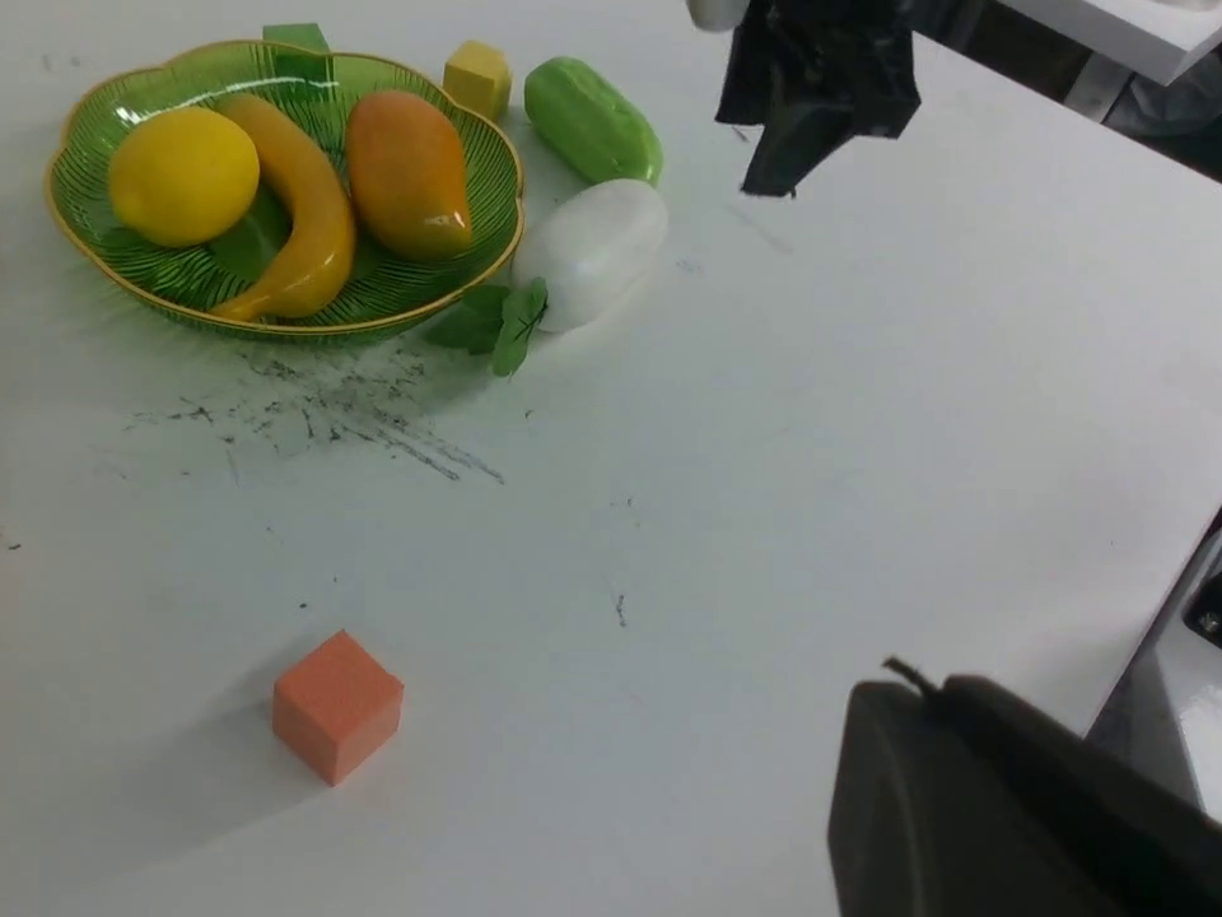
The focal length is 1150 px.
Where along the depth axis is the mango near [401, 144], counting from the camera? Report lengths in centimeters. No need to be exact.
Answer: 58 cm
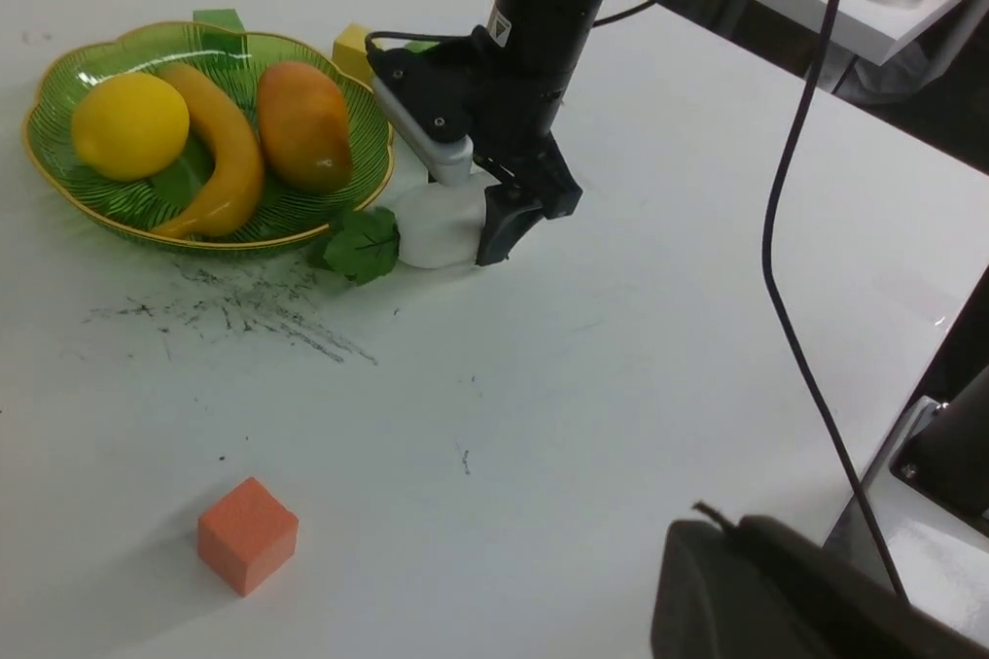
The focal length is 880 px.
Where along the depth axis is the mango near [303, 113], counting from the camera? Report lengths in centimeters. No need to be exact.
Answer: 57 cm
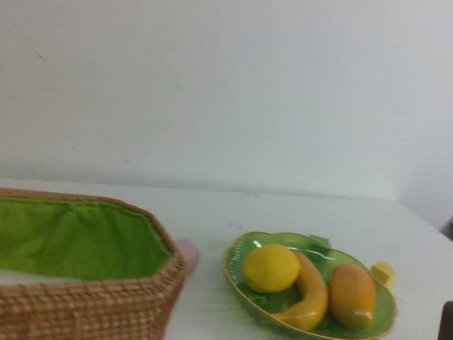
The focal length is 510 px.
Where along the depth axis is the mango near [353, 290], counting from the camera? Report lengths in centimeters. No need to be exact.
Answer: 63 cm
